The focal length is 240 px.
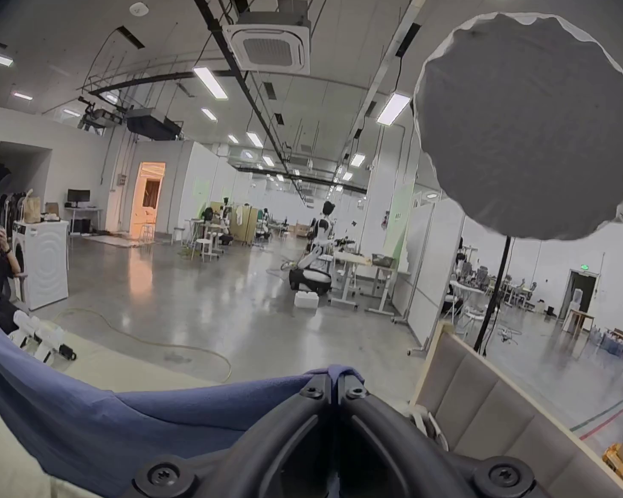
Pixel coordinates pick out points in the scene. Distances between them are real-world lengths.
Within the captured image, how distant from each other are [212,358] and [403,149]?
5.925m

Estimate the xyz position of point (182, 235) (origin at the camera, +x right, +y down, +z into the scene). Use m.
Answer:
(-3.581, -0.435, 6.218)

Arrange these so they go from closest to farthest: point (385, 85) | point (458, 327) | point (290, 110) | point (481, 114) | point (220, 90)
point (481, 114) < point (458, 327) < point (220, 90) < point (385, 85) < point (290, 110)

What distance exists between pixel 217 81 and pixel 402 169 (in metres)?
4.500

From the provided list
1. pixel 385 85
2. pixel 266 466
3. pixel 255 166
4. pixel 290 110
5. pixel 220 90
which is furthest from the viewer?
pixel 255 166

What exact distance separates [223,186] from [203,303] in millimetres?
5203

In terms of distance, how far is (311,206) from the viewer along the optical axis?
7051mm

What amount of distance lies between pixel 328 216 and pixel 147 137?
19.542 feet

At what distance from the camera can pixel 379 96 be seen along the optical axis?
16.688 feet

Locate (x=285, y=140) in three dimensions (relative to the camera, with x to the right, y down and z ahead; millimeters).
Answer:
(-898, -3561, 7502)

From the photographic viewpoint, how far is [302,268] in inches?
161.50

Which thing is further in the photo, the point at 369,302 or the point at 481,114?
the point at 369,302

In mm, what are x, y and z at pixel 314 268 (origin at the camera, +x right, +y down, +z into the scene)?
(49, 349, 4379)

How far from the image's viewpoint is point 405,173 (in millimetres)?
5534

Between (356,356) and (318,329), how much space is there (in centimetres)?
62.0

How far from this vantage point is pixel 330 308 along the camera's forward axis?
11.390 feet

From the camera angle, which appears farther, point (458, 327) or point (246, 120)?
point (246, 120)

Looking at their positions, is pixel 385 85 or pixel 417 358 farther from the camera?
pixel 385 85

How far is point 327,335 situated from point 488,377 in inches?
84.24

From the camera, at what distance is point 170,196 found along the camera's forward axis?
20.059ft

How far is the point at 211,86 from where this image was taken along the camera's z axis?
3703 millimetres

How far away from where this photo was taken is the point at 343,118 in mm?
6149

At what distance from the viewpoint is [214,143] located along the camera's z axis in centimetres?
691.1
